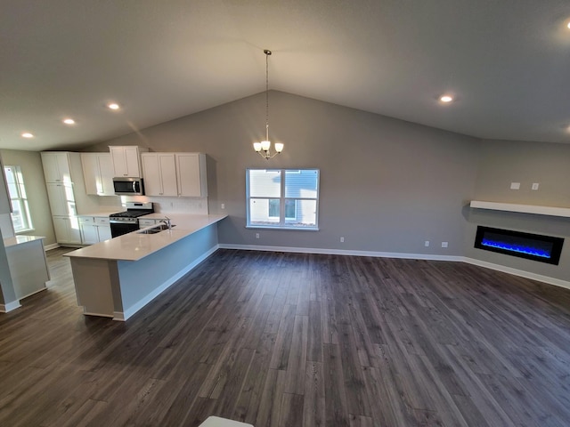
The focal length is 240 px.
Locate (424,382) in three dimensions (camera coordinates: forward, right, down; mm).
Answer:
(2209, 1309, 1584)

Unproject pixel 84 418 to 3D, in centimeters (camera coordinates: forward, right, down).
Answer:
(183, -157, 160)

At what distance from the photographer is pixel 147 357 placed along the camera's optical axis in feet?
8.09

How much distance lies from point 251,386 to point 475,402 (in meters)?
1.94

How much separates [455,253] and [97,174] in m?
8.43

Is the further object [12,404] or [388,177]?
[388,177]

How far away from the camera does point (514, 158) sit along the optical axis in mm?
4465

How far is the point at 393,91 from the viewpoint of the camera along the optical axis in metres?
3.63

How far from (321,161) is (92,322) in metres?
4.72

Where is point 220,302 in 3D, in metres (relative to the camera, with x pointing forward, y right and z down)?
(3.51, -0.96, 1.34)

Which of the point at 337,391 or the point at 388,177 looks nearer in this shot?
the point at 337,391

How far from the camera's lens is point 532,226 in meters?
4.33

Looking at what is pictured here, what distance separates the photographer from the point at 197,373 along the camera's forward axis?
2275mm

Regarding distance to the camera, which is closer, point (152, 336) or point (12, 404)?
point (12, 404)

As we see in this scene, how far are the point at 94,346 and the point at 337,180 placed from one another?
188 inches

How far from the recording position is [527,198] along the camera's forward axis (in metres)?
4.45

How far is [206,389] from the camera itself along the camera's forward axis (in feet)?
6.93

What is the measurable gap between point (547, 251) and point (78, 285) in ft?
24.7

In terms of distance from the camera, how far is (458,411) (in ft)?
6.33

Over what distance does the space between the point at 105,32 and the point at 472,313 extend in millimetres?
5635

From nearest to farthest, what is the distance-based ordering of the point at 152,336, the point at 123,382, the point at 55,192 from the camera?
the point at 123,382, the point at 152,336, the point at 55,192

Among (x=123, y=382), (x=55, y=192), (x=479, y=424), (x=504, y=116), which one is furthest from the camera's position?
(x=55, y=192)

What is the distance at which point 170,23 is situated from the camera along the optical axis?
2.55m
